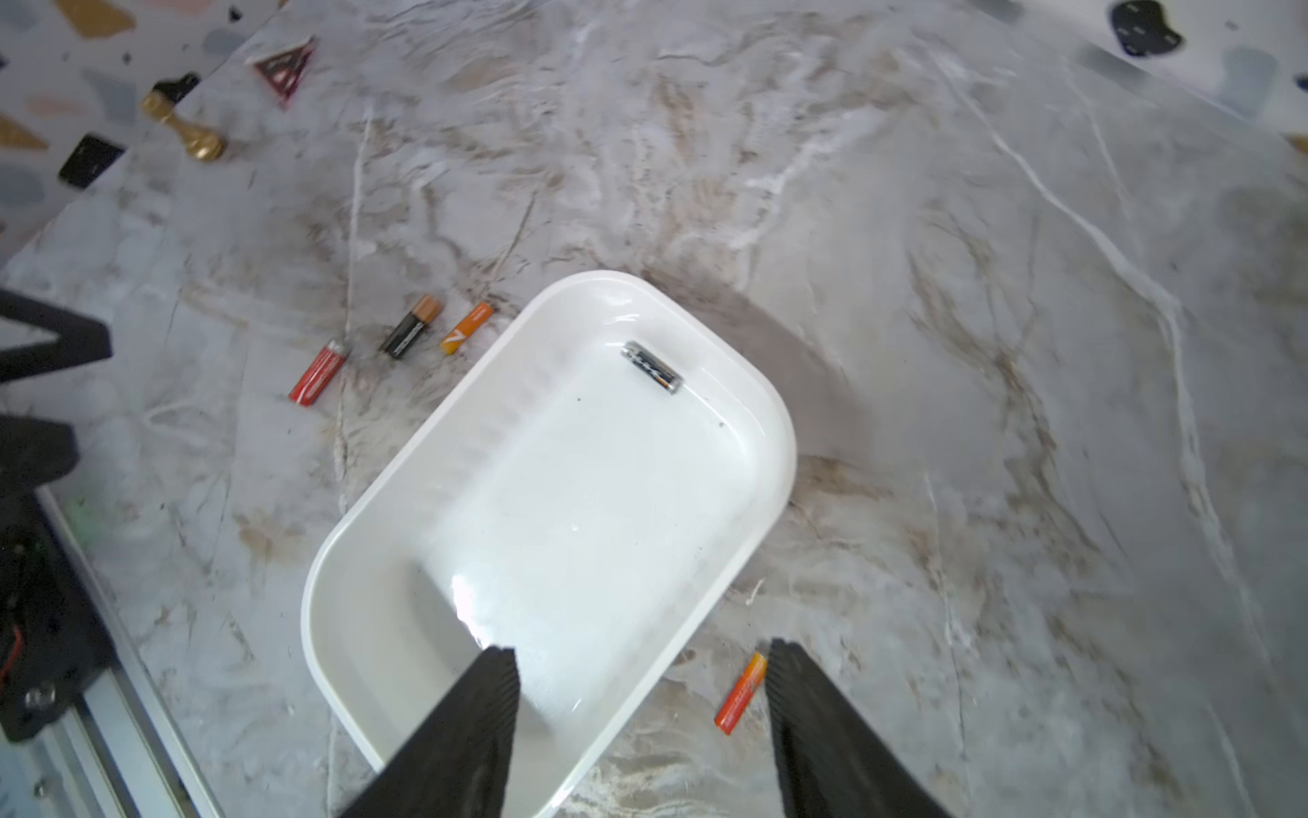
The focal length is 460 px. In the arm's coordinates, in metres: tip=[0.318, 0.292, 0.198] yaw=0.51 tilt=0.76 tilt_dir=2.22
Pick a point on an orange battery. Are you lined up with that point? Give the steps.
Orange battery: pixel (484, 311)
Where the gripper would land if it went straight down: (688, 594)
Gap right in the picture ≈ -0.137 m
Gap up in the picture ≈ 0.171 m
Picture right, in the arm's axes = (cos(yaw), sin(yaw)) = (cos(0.51), sin(0.51)) = (0.873, 0.488)
Picture up, in the arm's axes = (-sin(yaw), cos(yaw)) = (-0.488, 0.873)
Move = gap right × picture right + gap up × picture up = -0.137 × (0.873, 0.488) + 0.171 × (-0.488, 0.873) = (-0.203, 0.082) m
Goal = tip + move = (0.318, 0.292) + (-0.203, 0.082) = (0.115, 0.374) m
Length of the move = √((-0.203)² + 0.082²) = 0.219 m
Lined up (within 0.02 m)? 0.219 ≥ 0.02, so no
